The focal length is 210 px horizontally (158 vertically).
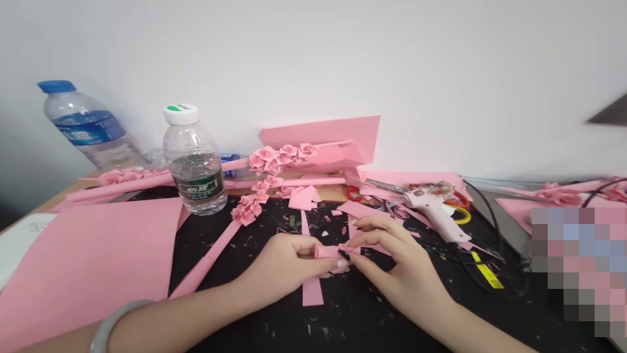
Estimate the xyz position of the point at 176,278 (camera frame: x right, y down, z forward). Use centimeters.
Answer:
(-16.3, 15.6, 25.8)

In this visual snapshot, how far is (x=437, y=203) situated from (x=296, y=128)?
0.287 meters

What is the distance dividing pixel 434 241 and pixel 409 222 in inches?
1.78

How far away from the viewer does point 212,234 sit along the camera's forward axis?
314 millimetres

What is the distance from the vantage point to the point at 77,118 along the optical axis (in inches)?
9.64

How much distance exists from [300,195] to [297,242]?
0.136 m

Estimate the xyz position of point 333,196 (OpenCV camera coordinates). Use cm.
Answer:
(3.6, 4.8, 41.2)

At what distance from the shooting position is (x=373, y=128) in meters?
0.370

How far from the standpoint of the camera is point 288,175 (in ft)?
1.494

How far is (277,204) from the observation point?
37.4 centimetres

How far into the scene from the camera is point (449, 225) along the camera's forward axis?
351 mm

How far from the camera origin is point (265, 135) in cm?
35.7

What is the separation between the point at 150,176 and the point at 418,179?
50.6 centimetres

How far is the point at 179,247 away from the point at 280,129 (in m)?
0.274

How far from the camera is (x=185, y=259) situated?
278 mm

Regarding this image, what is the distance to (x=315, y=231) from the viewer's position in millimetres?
343

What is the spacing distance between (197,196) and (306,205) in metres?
0.175

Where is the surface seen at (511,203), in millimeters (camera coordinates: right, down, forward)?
(366, 61, 438)
